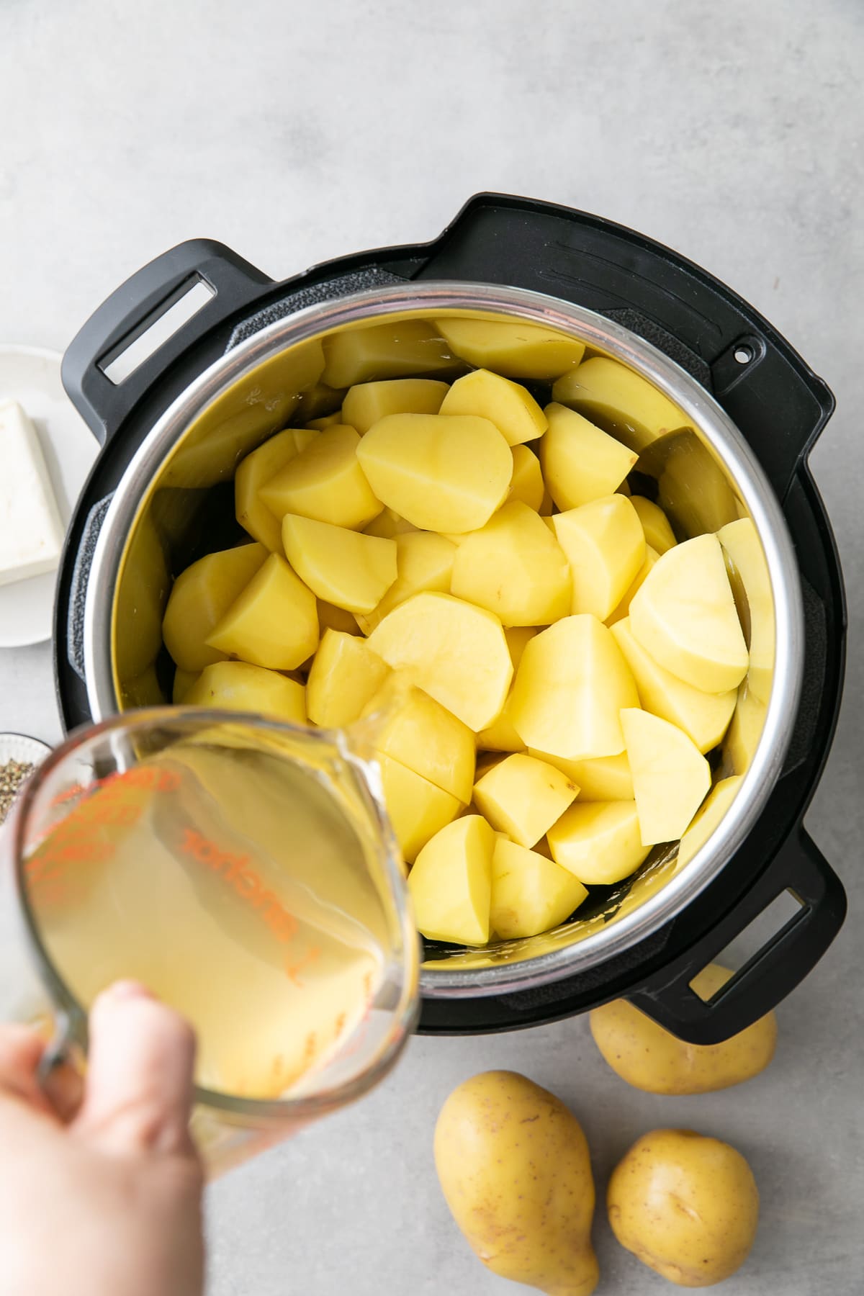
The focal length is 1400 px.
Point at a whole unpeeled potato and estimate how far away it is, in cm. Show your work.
Pixel: (674, 1054)
Endpoints: (595, 1042), (773, 1051)
Size in the image = sqrt((773 - 595)^2 + (1051 - 1042)^2) = 178 px
Real size: about 7.4 cm
Depth = focal length * real size / size in the image = 1400 * 7.4 / 178 = 58.2 cm
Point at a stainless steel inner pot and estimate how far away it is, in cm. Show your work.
Pixel: (416, 345)
Endpoints: (178, 402), (784, 754)
Size in the image = sqrt((784 - 178)^2 + (754 - 402)^2) = 701 px
Real size: about 23.7 cm
Depth = focal length * real size / size in the image = 1400 * 23.7 / 701 = 47.3 cm
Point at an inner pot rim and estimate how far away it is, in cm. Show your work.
Pixel: (701, 423)
Endpoints: (230, 350), (763, 801)
Size in the image = sqrt((763 - 230)^2 + (801 - 350)^2) = 698 px
Real size: about 23.3 cm
Depth = focal length * real size / size in the image = 1400 * 23.3 / 698 = 46.7 cm
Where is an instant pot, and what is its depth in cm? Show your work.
Pixel: (683, 460)
Endpoints: (178, 246), (844, 901)
Size in the image = sqrt((844 - 178)^2 + (901 - 246)^2) = 934 px
Real size: about 32.1 cm
Depth = focal length * real size / size in the image = 1400 * 32.1 / 934 = 48.1 cm
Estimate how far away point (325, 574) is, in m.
0.510
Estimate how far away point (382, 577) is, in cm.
52.7
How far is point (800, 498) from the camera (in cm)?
48.6
